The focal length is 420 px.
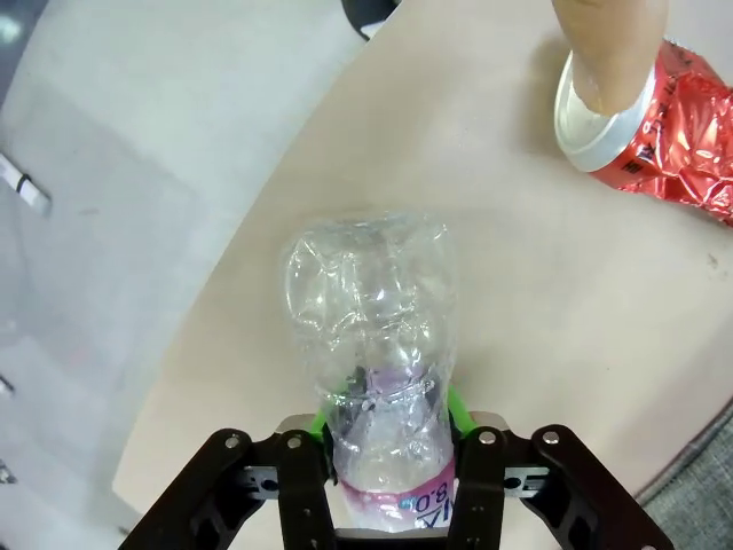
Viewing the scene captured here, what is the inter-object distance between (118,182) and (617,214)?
119.9 cm

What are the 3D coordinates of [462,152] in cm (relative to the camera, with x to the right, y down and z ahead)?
(3.0, -4.2, 13.0)

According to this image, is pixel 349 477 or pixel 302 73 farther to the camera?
pixel 302 73

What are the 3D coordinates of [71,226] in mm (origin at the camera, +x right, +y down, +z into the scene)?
(-915, -170, 1036)

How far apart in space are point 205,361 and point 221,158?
94.0 centimetres

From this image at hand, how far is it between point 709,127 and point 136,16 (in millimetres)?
1238

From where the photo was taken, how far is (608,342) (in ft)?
0.508

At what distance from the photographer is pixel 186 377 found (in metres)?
0.164

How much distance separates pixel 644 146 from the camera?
0.085m

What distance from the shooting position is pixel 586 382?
0.530 ft

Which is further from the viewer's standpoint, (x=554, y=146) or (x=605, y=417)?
(x=605, y=417)

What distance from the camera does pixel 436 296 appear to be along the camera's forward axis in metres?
0.133

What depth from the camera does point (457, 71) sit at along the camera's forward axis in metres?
0.120

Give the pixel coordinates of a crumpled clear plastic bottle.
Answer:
[372,311]

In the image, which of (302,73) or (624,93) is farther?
(302,73)

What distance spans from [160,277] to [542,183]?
1167 mm

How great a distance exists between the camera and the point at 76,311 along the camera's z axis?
113.9cm

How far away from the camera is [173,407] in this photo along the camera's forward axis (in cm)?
17.0
